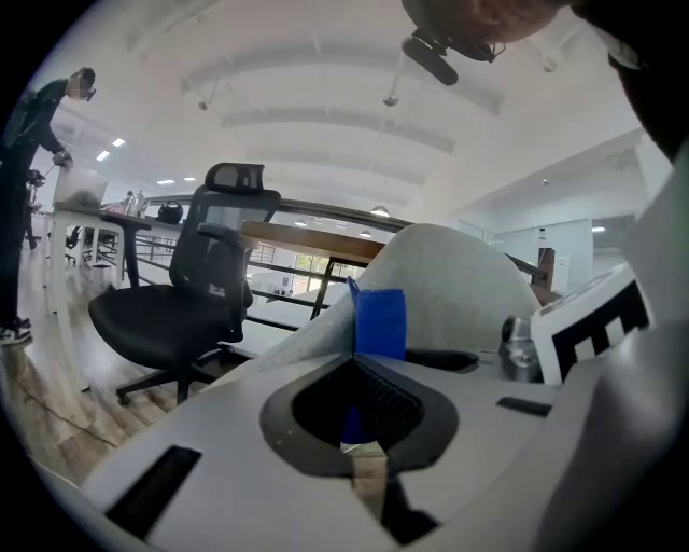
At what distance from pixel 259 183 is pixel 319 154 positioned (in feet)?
13.395

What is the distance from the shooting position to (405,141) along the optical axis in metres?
2.847

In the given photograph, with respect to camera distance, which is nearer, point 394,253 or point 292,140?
point 394,253

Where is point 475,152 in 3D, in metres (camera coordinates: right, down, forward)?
(2.245, -2.144, 2.007)

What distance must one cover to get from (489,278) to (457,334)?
4.41 inches

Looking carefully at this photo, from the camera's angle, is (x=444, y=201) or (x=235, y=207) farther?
(x=444, y=201)

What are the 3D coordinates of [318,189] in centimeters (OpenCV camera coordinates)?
(-99.9, -293.5, 517.1)

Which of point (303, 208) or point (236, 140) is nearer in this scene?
point (303, 208)

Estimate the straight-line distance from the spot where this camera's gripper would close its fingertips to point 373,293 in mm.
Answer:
49

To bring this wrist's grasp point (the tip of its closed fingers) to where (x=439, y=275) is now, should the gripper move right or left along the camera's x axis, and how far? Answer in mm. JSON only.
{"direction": "right", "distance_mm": 121}

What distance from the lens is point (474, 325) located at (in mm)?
206

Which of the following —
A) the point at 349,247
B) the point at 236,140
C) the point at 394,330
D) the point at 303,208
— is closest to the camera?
the point at 394,330

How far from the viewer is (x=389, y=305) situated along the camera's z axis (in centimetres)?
13.5

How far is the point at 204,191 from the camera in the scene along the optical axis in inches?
25.14

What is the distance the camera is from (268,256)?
6773mm

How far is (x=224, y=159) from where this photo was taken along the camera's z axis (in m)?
3.234

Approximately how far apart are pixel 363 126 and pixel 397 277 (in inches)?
154.81

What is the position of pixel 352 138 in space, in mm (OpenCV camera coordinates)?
(120, -3091, 3065)

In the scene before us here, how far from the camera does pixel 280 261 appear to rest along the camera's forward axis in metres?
6.977

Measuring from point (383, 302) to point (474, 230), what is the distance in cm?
474.2

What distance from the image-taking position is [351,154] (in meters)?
3.575

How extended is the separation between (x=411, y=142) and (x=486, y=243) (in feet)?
13.108

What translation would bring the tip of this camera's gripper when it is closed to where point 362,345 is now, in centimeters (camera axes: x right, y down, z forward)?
(0.5, 0.6, 2.0)

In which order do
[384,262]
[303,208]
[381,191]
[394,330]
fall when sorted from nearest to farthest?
[394,330]
[384,262]
[303,208]
[381,191]

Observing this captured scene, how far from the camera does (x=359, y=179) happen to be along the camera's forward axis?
4.464 meters

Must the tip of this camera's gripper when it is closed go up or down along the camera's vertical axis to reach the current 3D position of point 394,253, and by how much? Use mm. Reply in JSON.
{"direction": "up", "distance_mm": 78}

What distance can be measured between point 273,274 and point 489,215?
768.1 cm
